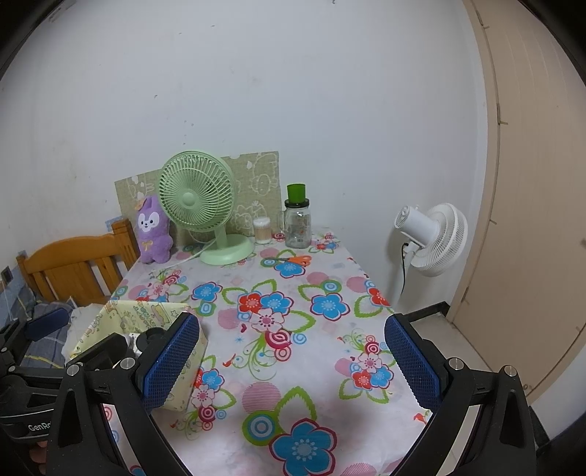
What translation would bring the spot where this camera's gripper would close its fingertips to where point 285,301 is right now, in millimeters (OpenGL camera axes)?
(-14, -72, -342)

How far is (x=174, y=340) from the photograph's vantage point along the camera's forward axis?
0.278 ft

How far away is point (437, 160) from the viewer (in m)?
0.763

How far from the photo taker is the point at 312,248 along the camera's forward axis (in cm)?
67.7

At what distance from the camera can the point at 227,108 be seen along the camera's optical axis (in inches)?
22.75

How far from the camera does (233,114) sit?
0.590 metres

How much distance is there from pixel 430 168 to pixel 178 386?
106.5cm

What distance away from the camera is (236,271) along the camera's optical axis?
590 mm

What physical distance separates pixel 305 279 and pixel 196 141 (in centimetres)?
53.5

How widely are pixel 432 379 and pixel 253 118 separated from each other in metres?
0.734

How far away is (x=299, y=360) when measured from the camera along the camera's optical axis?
336mm

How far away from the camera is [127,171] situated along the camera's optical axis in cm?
59.2

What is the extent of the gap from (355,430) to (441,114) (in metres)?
1.078

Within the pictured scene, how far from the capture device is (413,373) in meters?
0.075

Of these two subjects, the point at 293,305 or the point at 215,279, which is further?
the point at 215,279

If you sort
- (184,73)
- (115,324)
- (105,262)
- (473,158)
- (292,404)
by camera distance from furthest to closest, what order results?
(473,158) → (105,262) → (184,73) → (115,324) → (292,404)

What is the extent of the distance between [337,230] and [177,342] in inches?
31.30

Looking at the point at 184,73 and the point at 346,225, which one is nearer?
the point at 184,73

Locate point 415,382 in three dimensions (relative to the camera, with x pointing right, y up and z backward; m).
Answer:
(0.052, -0.055, -0.072)

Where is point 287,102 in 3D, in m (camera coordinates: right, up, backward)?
(-0.012, 0.466, -0.600)

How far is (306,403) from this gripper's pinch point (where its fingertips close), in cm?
22.7

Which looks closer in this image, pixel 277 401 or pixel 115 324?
pixel 277 401

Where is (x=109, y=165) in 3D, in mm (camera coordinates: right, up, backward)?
(-641, 301, -562)

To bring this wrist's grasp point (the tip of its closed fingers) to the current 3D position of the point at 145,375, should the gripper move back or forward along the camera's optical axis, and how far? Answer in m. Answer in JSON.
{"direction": "back", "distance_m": 0.068}

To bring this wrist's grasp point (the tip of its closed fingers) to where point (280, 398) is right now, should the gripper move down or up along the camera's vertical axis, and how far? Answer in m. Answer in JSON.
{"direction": "down", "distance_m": 0.177}

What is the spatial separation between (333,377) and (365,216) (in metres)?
0.660

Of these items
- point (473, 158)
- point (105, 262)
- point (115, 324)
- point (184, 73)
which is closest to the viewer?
point (115, 324)
